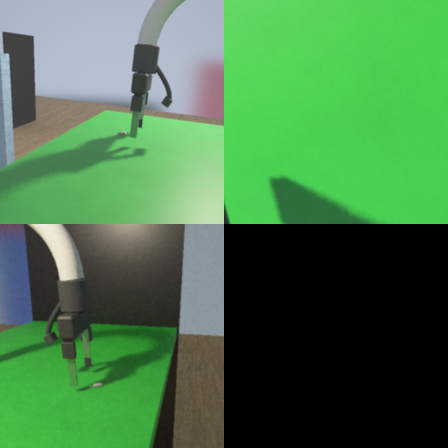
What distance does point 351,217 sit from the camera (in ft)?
0.437

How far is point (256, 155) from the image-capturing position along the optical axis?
5.02 inches

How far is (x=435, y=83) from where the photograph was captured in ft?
0.357

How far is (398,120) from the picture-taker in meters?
0.115

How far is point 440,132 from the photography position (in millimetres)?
115

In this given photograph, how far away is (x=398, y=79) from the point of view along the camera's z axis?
0.110 m
